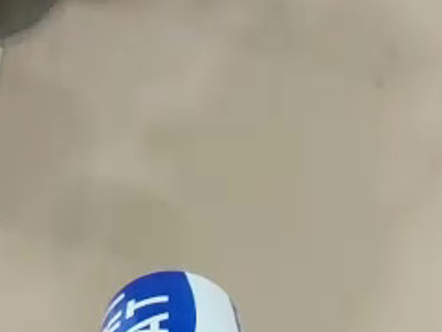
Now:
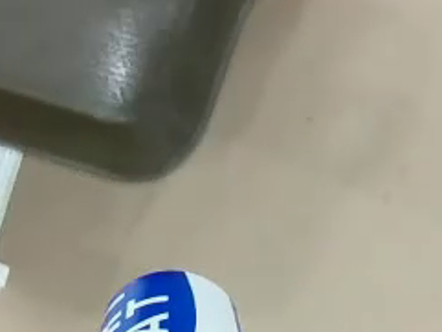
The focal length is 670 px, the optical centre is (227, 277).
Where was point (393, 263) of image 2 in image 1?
[400, 156]
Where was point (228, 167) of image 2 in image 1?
[205, 69]
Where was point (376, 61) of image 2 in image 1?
out of view
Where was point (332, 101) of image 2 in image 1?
out of view
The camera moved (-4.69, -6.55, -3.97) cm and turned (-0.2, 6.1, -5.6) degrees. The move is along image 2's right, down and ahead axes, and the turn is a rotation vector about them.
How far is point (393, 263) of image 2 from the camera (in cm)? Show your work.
In image 1: (400, 156)
Lens distortion: too large to triangulate
Depth by eye ≈ 50.0 cm
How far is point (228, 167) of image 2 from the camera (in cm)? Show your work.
In image 1: (205, 69)
Lens distortion: too large to triangulate
Depth by eye ≈ 46.4 cm
